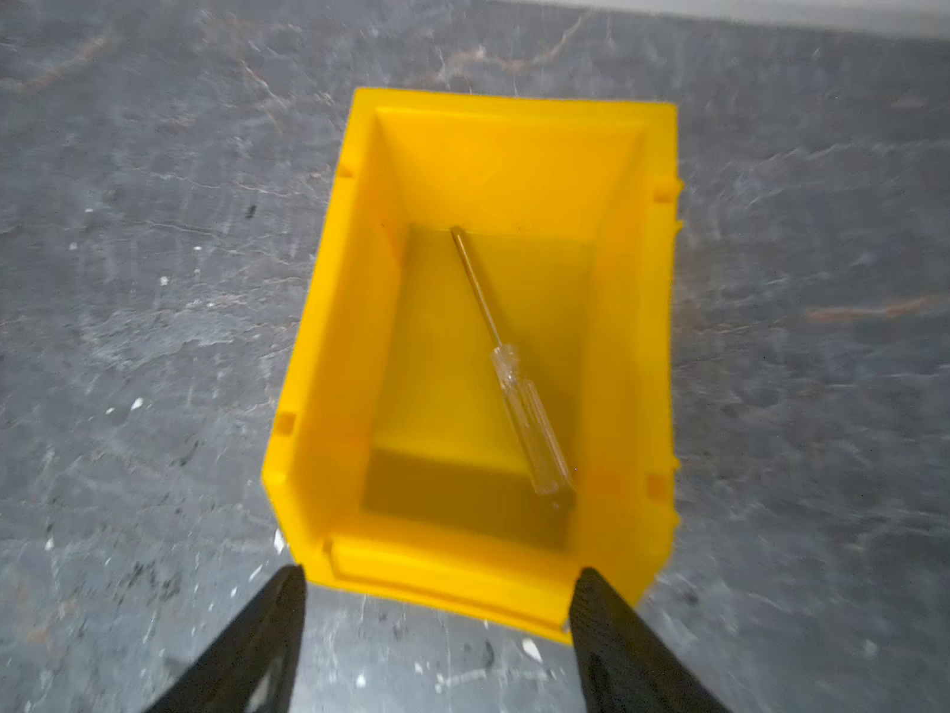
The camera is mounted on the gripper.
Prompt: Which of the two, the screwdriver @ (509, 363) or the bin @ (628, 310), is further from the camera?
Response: The screwdriver is deeper.

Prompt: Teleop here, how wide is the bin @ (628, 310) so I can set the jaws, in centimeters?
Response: About 11.9 cm across.

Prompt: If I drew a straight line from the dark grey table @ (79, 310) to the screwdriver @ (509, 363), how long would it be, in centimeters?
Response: ~26.1 cm

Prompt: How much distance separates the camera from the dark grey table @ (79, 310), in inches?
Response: Roughly 9.6 in from the viewpoint.

